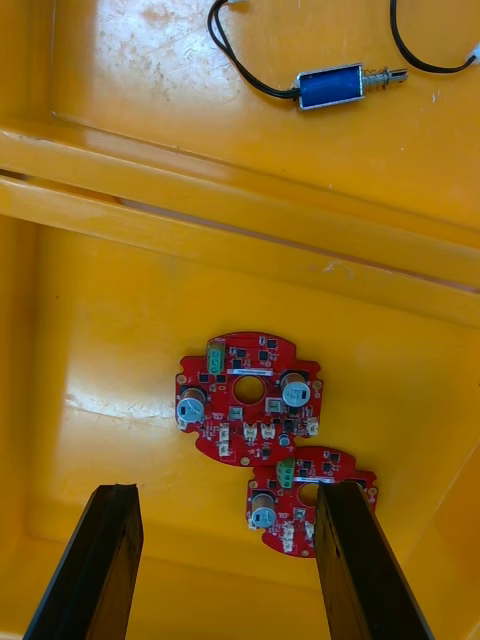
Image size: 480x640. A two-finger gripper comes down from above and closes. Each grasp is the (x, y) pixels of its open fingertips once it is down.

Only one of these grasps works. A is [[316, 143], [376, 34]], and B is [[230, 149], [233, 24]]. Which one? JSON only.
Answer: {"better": "A", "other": "slips"}

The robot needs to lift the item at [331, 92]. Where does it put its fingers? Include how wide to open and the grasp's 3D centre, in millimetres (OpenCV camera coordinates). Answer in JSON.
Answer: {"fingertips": [[318, 135], [324, 41]], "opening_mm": 40, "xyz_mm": [44, -106, 187]}

